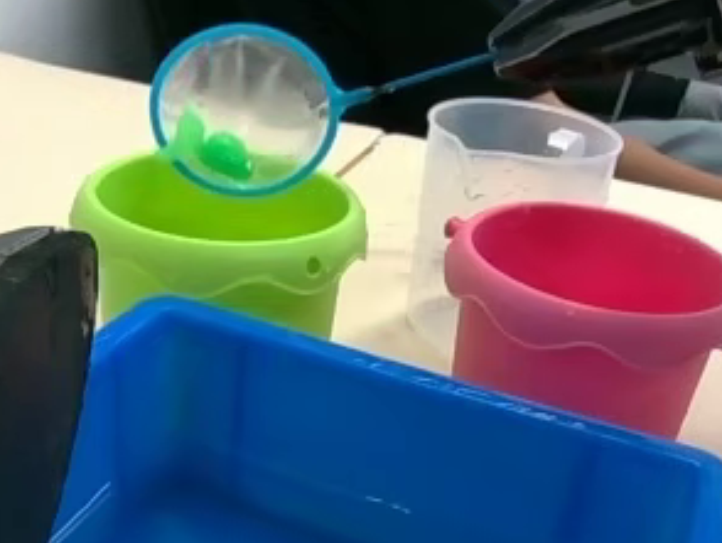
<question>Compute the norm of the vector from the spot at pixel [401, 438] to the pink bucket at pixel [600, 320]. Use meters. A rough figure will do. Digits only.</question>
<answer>0.08</answer>
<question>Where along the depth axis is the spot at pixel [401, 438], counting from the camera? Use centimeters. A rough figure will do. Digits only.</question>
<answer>31</answer>
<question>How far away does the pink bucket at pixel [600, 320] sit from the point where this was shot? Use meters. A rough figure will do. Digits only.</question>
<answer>0.32</answer>
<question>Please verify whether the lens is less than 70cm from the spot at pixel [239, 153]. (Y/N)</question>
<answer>Y</answer>
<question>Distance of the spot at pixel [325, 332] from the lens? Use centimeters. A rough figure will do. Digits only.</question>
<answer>40</answer>
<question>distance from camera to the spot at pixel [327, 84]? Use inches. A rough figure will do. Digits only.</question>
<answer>16</answer>
